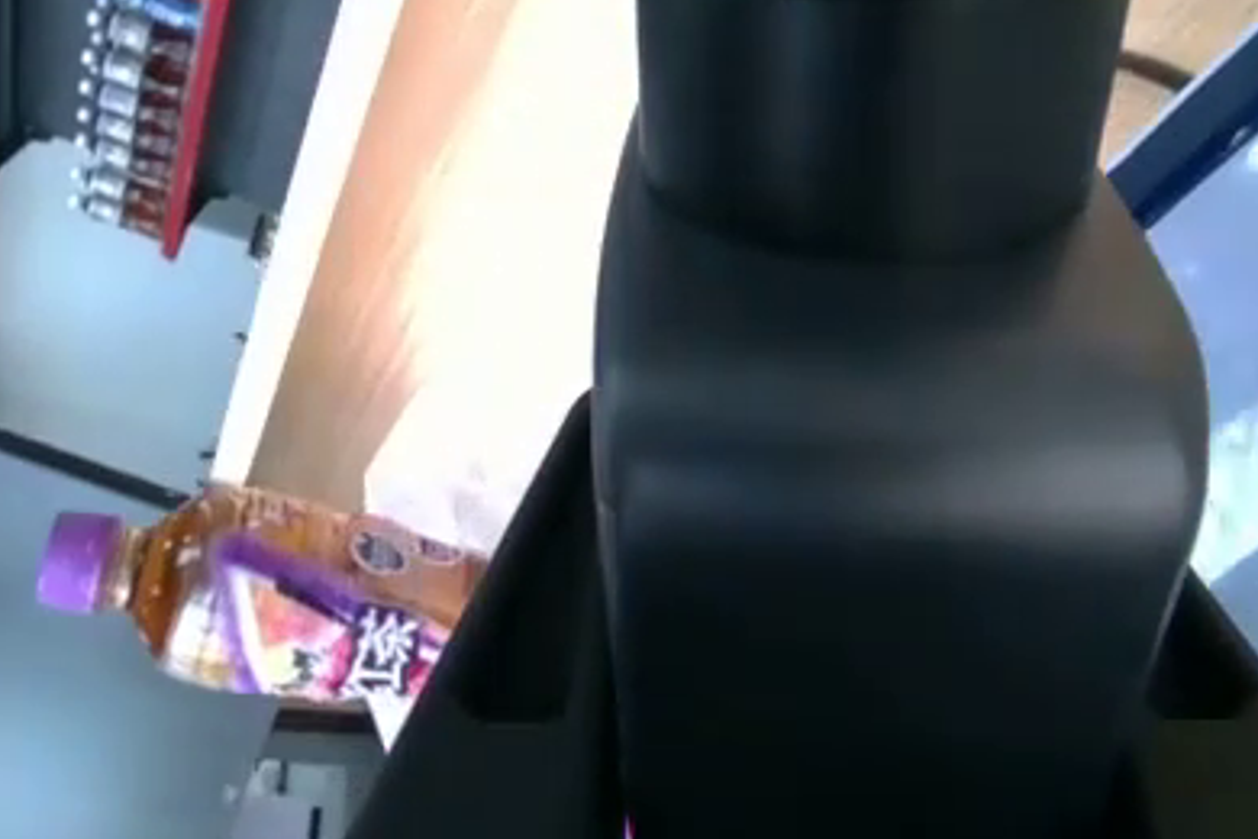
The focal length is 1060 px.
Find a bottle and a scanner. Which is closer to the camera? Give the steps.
Bottle: at (243, 595), depth ~ 31.7 cm
Scanner: at (878, 353), depth ~ 6.1 cm
Compare the depths: 6.1 < 31.7
Closer: scanner
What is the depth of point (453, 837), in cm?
7.1
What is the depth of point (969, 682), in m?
0.069
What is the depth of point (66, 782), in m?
0.712
